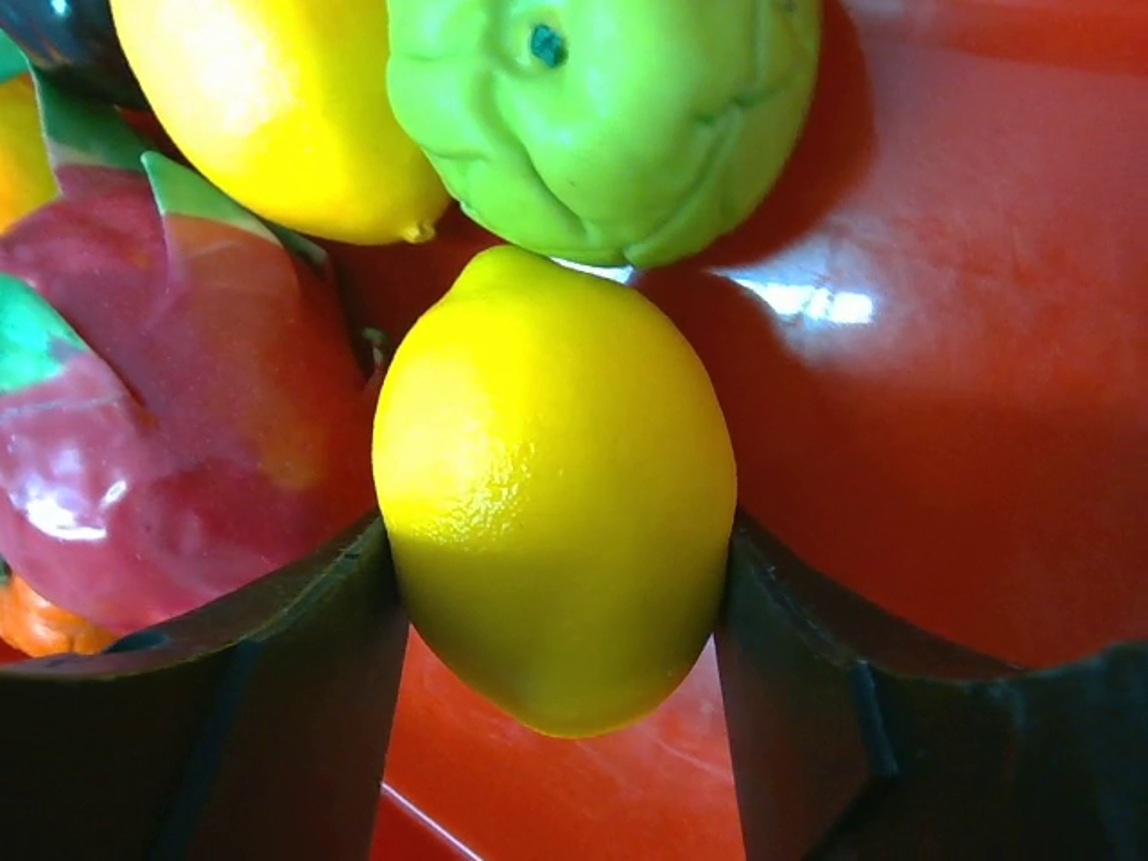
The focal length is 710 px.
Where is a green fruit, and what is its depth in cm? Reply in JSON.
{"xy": [592, 108], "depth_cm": 8.7}
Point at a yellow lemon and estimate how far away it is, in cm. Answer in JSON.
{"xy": [556, 449], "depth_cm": 10.4}
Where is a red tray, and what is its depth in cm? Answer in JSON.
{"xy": [933, 413], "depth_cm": 12.8}
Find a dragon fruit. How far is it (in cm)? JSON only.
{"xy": [162, 395], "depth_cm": 12.6}
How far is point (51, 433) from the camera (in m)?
0.12
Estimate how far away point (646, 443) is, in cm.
10.8
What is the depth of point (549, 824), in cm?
19.9
